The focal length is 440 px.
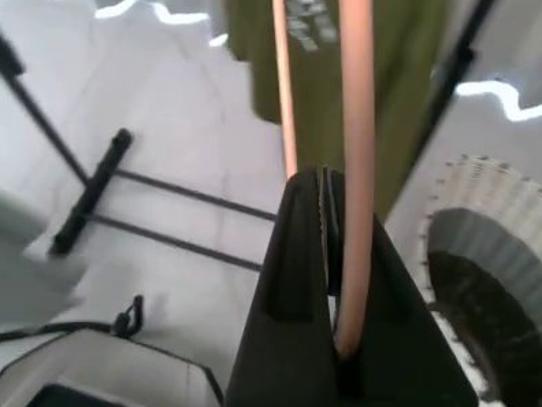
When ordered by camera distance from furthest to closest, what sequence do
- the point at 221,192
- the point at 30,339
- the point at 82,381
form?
1. the point at 221,192
2. the point at 30,339
3. the point at 82,381

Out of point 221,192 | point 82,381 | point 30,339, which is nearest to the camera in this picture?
point 82,381

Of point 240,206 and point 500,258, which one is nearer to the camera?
point 500,258

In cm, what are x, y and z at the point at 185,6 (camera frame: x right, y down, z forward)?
(-28.6, -65.9, 145.9)

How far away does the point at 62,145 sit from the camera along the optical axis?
40.50 inches

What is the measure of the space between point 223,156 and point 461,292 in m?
0.730

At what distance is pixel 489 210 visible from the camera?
86.1 cm

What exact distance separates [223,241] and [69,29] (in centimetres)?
94.1

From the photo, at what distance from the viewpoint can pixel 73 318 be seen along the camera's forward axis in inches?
41.83

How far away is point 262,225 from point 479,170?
575 mm

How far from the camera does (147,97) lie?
136.7cm

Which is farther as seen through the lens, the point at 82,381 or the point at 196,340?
the point at 196,340

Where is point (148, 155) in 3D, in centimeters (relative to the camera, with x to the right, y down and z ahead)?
(-35.4, -13.9, 127.8)

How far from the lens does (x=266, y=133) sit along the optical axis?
1.314 m

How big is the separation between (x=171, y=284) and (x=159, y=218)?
186mm

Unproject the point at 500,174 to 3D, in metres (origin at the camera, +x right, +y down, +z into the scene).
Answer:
(0.418, -0.053, 0.786)

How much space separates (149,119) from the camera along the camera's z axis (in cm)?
133.2

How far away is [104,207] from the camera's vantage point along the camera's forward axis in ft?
3.934

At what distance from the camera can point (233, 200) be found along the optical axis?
121.9cm

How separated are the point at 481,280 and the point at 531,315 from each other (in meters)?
0.126

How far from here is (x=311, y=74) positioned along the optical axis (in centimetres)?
47.4

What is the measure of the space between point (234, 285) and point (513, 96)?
42.37 inches
